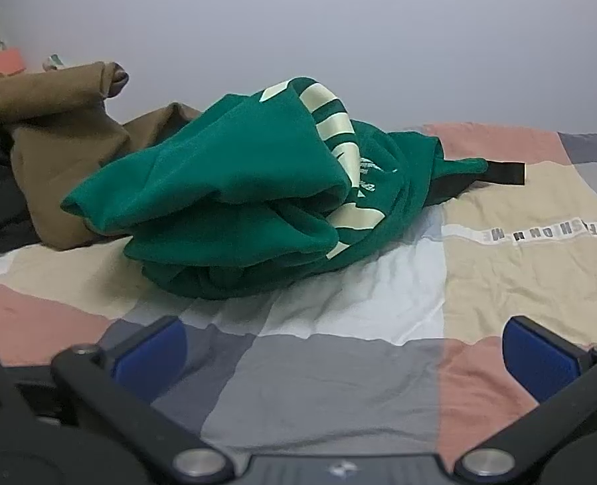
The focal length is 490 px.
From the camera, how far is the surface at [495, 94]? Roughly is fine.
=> 6 ft, roughly.
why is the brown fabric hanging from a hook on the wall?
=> it isn't hanging from a hook, it's heaped on the bed.
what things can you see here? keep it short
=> bundled-up clothes, a patchwork-style bedspread, a gripper and a wall
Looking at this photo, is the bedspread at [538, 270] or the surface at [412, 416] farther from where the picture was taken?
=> The bedspread at [538, 270] lies farther out.
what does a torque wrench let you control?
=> how tightly a bolt is turned
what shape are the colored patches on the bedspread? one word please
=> rectangular
